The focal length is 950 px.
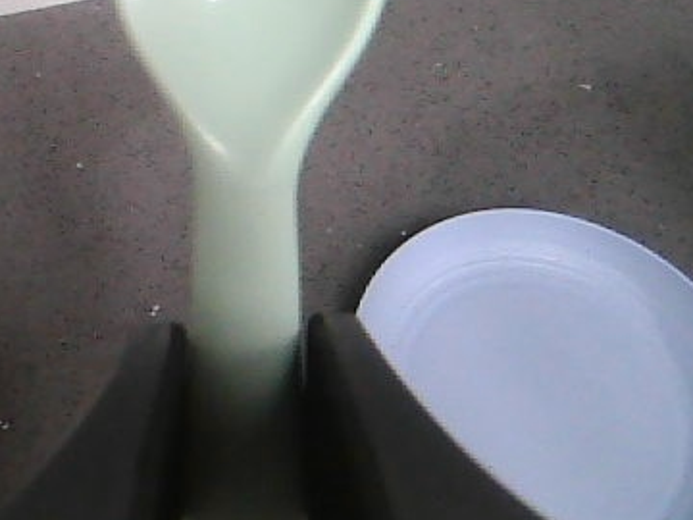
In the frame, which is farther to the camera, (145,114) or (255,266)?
(145,114)

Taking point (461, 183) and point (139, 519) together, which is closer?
point (139, 519)

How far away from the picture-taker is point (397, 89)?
2.192 ft

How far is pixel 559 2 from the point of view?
0.74m

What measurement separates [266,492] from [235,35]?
0.197 feet

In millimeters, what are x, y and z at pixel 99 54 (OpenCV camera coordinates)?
(-175, -145, 650)

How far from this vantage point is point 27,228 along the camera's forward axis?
56.6 cm

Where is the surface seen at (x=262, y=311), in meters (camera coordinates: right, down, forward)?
(-0.011, 0.007, 0.121)

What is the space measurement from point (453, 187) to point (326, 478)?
0.54m

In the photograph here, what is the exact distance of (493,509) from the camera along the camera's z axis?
3.20 inches

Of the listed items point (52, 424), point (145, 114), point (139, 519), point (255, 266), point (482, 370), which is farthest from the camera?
point (145, 114)

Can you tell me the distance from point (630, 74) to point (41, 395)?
0.47 metres

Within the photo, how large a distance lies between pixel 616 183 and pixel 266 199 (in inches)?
22.09

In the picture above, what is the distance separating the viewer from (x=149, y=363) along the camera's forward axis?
0.10 m

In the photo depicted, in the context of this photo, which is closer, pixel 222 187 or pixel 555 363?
pixel 222 187

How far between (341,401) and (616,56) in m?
0.67

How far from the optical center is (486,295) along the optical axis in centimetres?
57.6

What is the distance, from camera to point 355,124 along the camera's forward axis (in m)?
0.65

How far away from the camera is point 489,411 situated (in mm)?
539

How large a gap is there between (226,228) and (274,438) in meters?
0.03

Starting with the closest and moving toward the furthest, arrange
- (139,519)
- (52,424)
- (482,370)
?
1. (139,519)
2. (52,424)
3. (482,370)

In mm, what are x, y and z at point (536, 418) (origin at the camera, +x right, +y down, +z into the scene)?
(100, 84, 542)

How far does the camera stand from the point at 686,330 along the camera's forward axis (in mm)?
572
